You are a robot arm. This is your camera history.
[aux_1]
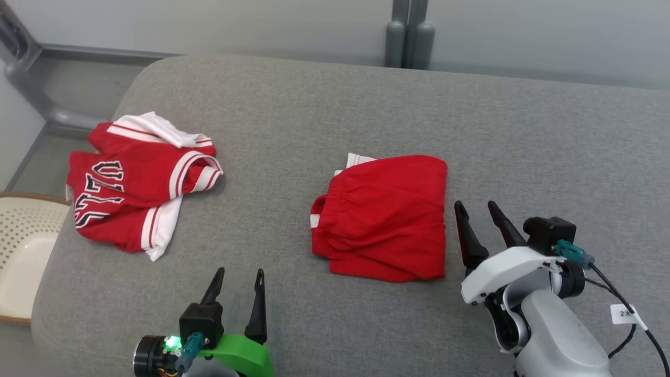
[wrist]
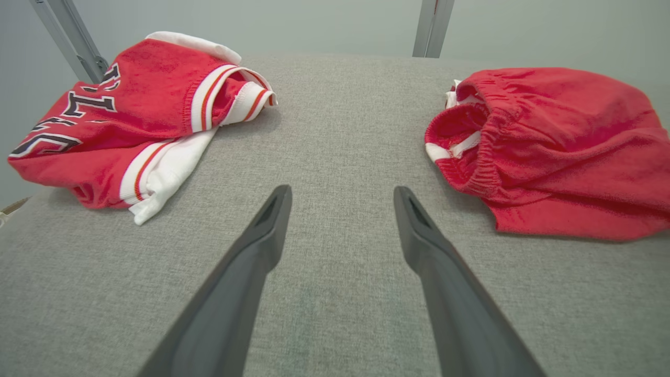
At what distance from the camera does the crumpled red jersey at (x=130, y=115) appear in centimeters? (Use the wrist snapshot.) 20.2 cm.
